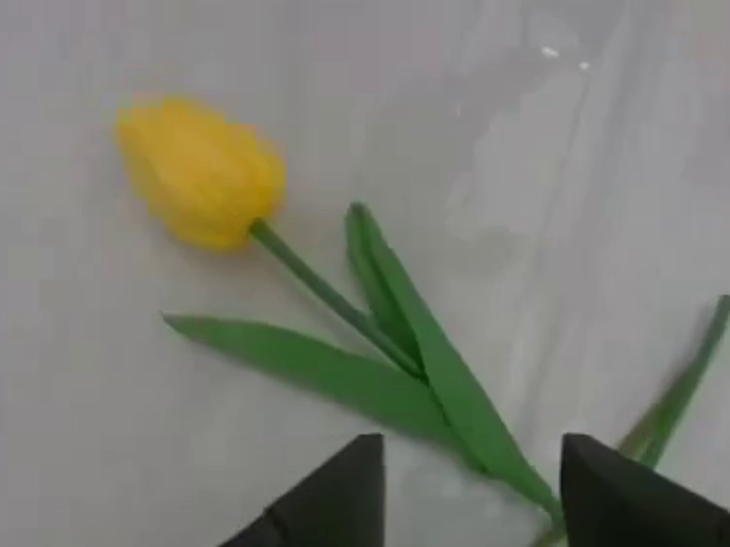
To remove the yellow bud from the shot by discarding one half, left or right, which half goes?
Left.
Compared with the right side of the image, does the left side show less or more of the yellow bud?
More.
